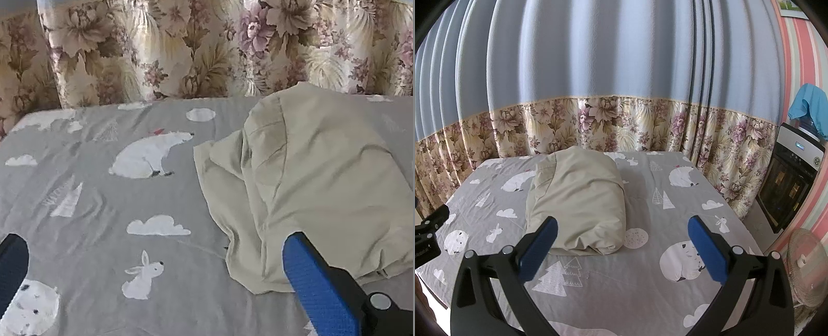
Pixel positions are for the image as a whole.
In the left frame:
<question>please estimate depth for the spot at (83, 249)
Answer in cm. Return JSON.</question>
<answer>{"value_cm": 36.0}</answer>
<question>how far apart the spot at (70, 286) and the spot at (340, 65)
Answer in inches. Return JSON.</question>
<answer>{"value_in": 29.2}</answer>
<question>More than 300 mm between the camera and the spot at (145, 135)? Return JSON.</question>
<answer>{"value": true}</answer>
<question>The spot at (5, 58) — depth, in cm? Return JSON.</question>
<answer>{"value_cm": 59.6}</answer>
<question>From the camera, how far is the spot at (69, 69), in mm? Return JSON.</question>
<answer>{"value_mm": 636}</answer>
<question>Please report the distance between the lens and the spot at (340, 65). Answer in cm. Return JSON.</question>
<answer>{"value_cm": 70.6}</answer>
